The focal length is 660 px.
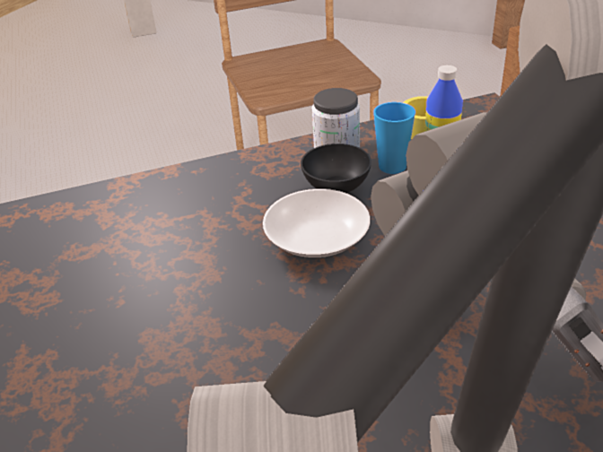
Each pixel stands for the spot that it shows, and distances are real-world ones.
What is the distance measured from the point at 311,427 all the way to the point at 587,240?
0.645 feet

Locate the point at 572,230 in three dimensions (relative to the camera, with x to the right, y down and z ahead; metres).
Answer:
(0.143, 0.003, 0.346)

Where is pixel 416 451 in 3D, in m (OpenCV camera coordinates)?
(0.130, 0.254, 0.740)

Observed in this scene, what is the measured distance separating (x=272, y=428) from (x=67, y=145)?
2.75m

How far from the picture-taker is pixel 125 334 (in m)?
0.91

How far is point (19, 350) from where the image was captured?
2.942ft

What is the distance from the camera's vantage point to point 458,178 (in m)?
0.27

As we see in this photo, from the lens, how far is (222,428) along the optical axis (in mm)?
257

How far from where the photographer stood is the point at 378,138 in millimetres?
1151

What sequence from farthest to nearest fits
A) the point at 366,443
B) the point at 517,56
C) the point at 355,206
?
the point at 517,56 > the point at 355,206 > the point at 366,443

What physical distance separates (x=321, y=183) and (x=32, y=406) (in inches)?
21.51

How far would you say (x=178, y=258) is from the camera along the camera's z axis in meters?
1.03

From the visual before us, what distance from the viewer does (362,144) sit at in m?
1.27

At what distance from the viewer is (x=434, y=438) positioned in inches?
24.14

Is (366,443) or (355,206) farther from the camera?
(355,206)

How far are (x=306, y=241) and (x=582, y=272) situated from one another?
0.41m

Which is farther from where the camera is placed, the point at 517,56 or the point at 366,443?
the point at 517,56
